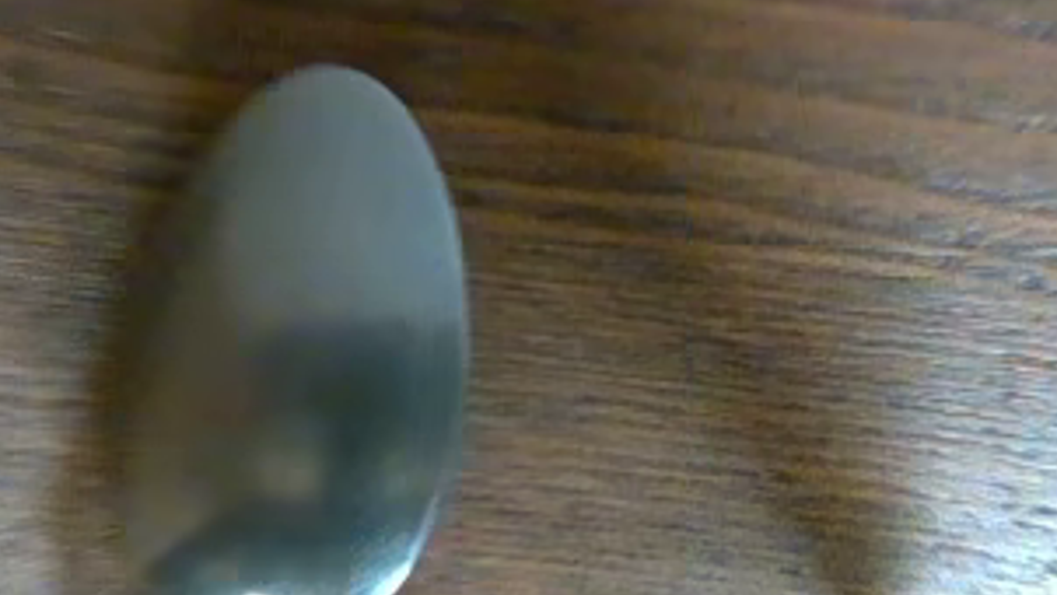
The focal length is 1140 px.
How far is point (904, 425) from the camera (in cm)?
9.6
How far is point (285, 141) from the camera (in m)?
0.085
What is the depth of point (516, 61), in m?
0.084
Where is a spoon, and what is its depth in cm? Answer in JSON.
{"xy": [295, 397], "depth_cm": 9.0}
